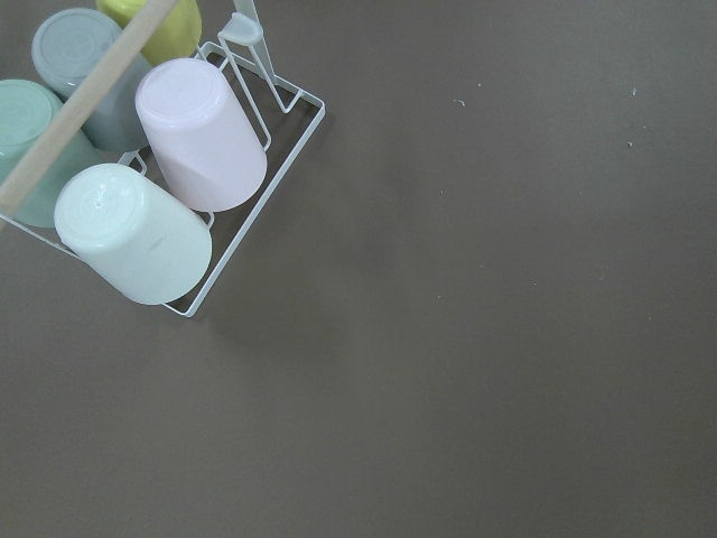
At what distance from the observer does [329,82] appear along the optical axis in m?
0.495

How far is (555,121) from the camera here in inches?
19.13

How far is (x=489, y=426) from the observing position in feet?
1.393

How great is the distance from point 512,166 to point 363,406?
25.2 centimetres

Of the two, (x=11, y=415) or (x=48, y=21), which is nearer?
(x=48, y=21)

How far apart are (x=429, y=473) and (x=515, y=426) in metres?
0.080

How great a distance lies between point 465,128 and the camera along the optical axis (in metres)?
0.484

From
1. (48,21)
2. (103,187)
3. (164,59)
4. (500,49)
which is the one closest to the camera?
(103,187)

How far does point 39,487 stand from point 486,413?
36.4 centimetres

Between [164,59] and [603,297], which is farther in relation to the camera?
[603,297]

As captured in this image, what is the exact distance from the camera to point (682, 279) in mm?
452

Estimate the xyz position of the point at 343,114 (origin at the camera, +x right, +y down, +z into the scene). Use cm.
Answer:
(-1.5, -14.7, 48.7)

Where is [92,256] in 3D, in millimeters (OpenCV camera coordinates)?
(-154, -9, 301)

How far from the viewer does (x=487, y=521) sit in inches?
16.08

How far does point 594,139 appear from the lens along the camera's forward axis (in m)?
0.482

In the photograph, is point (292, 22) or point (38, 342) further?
point (292, 22)

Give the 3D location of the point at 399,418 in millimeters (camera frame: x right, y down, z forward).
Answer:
(33, 120, 426)

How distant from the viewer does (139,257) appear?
0.314 meters

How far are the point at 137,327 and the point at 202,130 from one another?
20.4 cm

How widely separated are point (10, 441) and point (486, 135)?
0.485 metres

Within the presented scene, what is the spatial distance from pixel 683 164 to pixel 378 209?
284 millimetres

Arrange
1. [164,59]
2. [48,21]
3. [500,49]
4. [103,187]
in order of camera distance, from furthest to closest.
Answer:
[500,49] > [164,59] > [48,21] > [103,187]

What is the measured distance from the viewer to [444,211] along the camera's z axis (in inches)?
18.35
